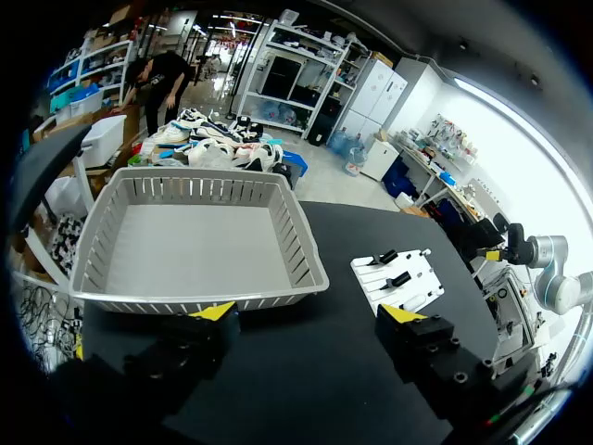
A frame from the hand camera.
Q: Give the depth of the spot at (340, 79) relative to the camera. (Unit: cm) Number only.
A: 243.4
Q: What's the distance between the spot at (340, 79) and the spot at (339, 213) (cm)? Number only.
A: 316.0
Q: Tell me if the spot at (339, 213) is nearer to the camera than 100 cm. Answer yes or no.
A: yes
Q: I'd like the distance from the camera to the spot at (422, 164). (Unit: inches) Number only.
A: 100.0
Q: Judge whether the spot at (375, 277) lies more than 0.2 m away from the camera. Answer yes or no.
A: yes
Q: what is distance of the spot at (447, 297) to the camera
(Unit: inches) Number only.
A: 18.1
